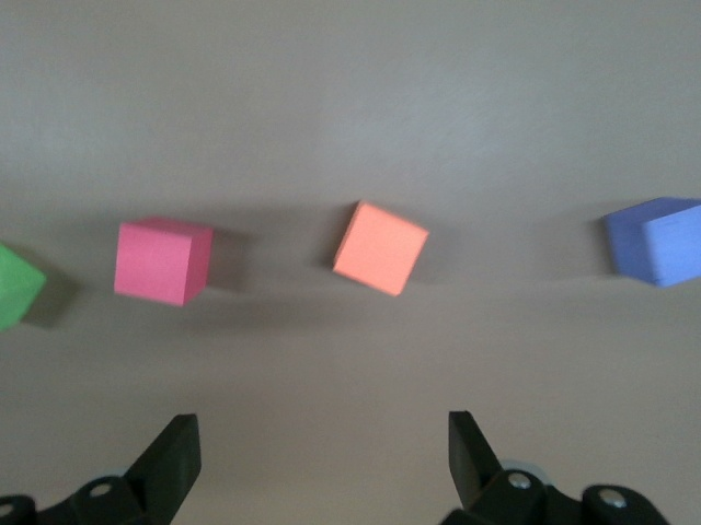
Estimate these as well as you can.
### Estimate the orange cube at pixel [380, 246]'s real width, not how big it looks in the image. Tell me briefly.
The width of the orange cube at pixel [380, 246] is 61 mm.

